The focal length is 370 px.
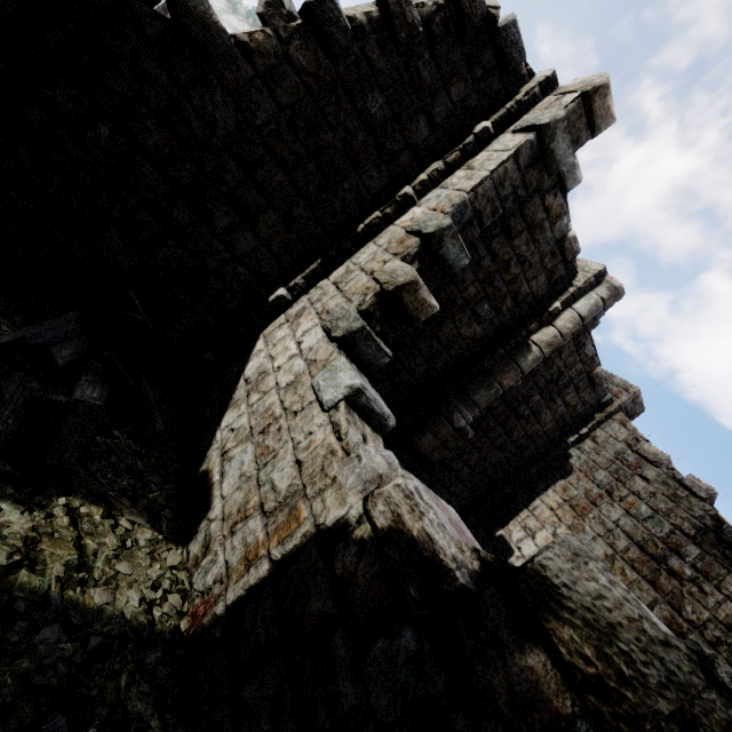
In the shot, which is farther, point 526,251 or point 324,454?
point 526,251

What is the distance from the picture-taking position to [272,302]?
19.9 ft

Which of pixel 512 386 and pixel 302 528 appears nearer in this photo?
pixel 302 528

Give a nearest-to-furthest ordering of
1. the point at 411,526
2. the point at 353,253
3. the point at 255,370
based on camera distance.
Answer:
the point at 411,526 → the point at 255,370 → the point at 353,253

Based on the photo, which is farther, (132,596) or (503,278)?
(503,278)

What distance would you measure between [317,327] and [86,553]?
11.1 feet

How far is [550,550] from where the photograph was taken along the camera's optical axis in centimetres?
194

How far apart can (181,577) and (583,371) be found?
10674 mm

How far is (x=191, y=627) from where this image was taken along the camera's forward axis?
3.01 metres

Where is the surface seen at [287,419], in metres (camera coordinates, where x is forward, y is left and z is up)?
(4.09, 0.88, -0.59)

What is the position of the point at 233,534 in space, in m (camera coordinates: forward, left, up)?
(3.39, 1.22, -1.56)

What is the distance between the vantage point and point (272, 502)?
3361 mm

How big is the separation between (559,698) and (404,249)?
15.8 ft

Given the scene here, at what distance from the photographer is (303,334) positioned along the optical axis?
5.25 metres

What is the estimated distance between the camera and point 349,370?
396 cm

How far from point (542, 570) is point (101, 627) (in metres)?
2.89

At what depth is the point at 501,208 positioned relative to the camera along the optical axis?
231 inches

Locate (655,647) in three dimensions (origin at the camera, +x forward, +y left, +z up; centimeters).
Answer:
(152, -120, -117)

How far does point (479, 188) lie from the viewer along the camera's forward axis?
547cm

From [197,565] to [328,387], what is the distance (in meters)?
2.08

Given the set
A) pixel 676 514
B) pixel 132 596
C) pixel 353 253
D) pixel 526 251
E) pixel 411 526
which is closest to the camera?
pixel 411 526

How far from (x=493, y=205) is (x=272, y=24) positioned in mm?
3870

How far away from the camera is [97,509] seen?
3168 millimetres
